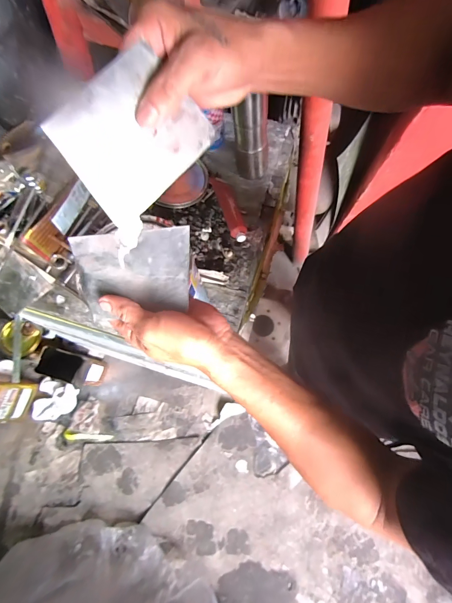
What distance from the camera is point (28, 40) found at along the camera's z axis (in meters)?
1.40

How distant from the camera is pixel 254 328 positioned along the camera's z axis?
4.257 ft

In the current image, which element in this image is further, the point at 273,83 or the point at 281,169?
the point at 281,169

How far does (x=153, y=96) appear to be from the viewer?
234mm

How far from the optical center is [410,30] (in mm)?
281

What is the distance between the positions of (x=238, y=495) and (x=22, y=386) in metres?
0.94

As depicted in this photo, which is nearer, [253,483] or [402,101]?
[402,101]

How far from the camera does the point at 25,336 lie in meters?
1.18

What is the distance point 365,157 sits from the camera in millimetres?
1009

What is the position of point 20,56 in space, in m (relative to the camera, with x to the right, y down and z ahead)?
(-0.950, -1.132, 1.426)

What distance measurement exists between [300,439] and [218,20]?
371 mm

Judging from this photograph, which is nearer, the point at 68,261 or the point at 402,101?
the point at 402,101

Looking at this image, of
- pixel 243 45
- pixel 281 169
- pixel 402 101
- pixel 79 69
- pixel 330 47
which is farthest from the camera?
pixel 79 69

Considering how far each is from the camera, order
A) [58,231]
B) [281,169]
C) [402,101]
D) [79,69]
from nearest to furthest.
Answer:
1. [402,101]
2. [58,231]
3. [281,169]
4. [79,69]

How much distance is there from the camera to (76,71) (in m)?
0.81

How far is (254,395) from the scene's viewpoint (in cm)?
31.4

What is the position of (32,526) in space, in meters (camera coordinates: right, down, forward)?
(-0.729, 0.847, 1.164)

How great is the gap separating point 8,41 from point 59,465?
1.85 metres

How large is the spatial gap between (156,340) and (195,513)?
3.835ft

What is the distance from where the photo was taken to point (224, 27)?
23.5 centimetres

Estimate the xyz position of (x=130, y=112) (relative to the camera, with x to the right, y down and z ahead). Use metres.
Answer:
(-0.076, -0.150, 0.245)

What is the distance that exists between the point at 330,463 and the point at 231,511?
3.604ft

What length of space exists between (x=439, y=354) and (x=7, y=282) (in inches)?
29.10
